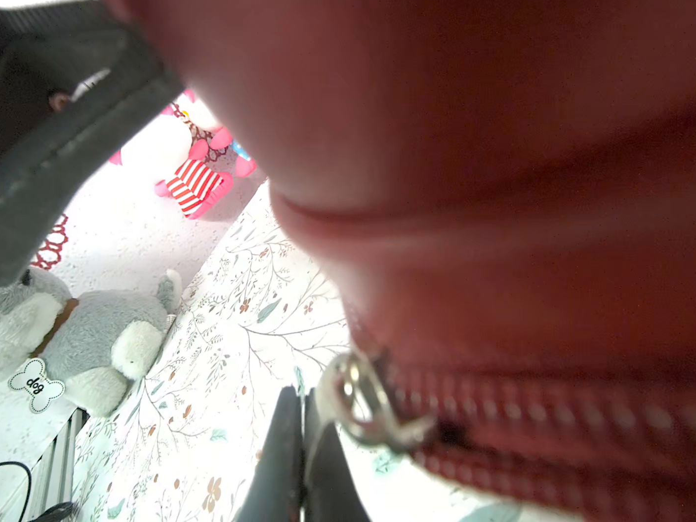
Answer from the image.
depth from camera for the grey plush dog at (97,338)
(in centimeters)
The depth is 42.0 cm.
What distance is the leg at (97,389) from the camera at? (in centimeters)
The depth is 41.4 cm.
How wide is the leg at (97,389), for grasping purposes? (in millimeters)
63 mm, roughly.
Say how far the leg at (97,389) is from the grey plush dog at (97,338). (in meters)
~0.058 m
